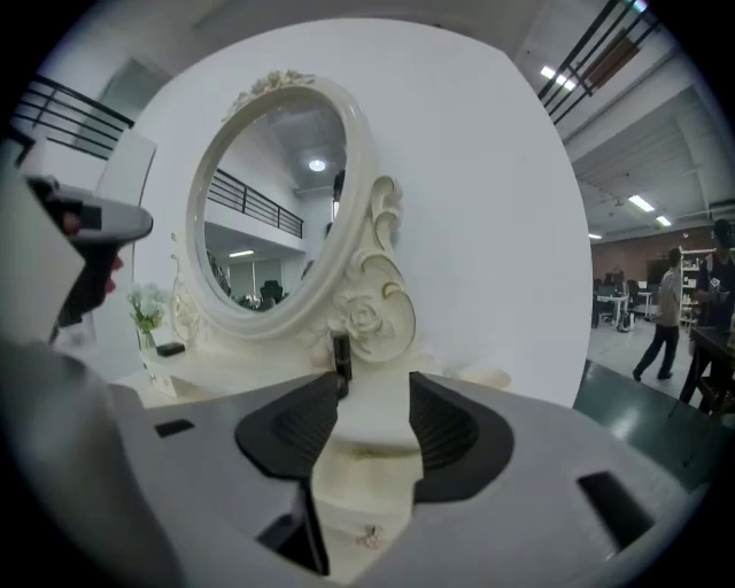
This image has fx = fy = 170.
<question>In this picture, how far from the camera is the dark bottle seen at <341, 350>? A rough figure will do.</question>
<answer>254 mm</answer>
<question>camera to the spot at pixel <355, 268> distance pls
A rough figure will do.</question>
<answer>281 mm</answer>
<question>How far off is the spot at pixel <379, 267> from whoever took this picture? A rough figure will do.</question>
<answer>276 mm</answer>
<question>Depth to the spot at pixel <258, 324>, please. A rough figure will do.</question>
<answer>301 mm</answer>
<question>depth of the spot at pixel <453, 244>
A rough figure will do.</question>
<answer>309 mm</answer>
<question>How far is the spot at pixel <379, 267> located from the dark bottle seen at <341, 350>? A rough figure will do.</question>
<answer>144 mm</answer>
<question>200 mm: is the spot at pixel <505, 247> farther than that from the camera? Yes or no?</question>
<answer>yes</answer>
